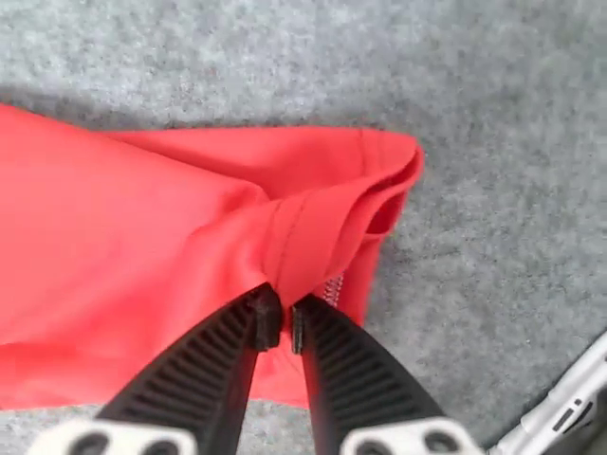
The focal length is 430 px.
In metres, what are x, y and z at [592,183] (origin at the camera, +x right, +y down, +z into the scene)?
(0.105, -0.017, 0.161)

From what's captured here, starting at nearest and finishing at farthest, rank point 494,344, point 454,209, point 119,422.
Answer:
point 119,422
point 454,209
point 494,344

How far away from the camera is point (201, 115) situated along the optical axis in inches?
6.00

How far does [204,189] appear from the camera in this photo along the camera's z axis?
0.143 m

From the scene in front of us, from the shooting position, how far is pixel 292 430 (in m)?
0.204

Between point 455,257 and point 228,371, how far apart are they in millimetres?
109

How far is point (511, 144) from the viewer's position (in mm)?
155

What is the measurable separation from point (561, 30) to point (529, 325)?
0.115 meters

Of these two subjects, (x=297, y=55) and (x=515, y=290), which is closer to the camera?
(x=297, y=55)

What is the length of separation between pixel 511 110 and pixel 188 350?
0.131 meters

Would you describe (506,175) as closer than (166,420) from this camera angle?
No

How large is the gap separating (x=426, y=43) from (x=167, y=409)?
132 mm

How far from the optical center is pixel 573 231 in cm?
16.9

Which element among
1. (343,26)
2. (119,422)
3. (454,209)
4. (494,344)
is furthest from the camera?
(494,344)

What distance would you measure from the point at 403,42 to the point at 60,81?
0.391ft

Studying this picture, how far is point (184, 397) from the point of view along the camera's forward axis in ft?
0.280

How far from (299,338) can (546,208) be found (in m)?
0.110

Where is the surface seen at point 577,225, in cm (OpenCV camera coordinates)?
(10.3, -0.1, 16.8)

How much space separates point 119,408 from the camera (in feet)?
0.263

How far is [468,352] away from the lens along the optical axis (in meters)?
0.188

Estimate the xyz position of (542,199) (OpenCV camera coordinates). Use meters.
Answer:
(0.087, -0.011, 0.163)

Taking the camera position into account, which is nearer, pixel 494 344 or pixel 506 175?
pixel 506 175

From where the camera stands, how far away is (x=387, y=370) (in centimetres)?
9.5
